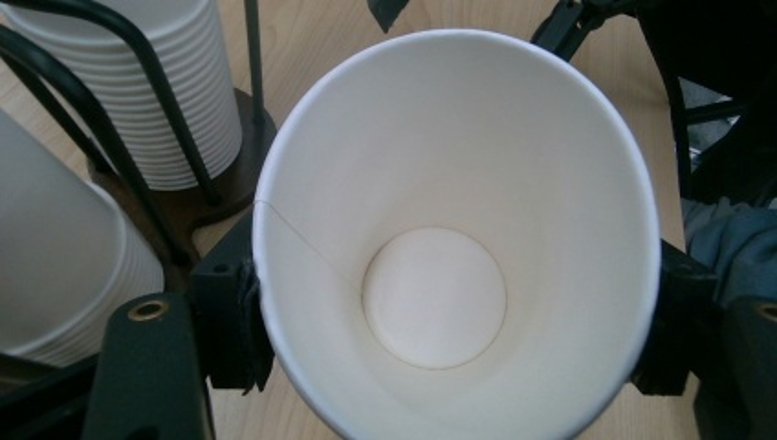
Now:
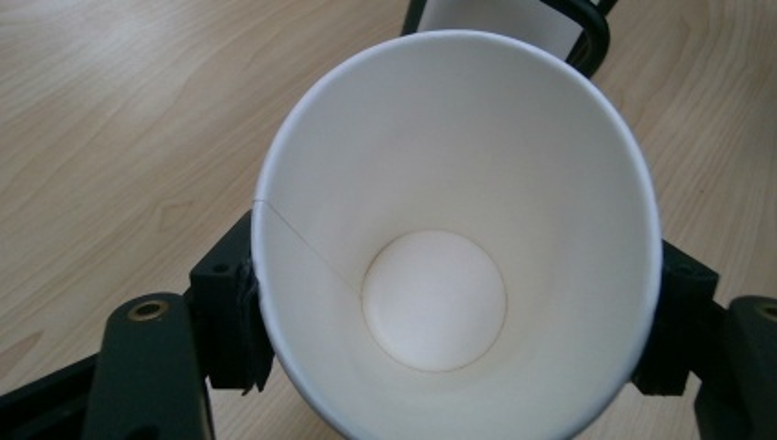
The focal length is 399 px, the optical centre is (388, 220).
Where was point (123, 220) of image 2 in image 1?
out of view
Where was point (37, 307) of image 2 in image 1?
out of view
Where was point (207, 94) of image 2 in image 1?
out of view
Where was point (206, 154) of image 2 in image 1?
out of view
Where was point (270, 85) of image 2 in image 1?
out of view
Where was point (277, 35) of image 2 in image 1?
out of view
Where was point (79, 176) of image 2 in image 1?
out of view
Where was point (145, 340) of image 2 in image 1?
on the gripper
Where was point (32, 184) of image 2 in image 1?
out of view
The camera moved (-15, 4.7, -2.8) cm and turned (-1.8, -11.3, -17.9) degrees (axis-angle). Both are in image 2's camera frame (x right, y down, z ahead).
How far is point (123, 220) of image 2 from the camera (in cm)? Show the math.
In image 1: out of view, so can't triangulate
Depth ≈ 19.9 cm
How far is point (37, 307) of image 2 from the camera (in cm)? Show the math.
In image 1: out of view, so can't triangulate
Depth ≈ 17.8 cm
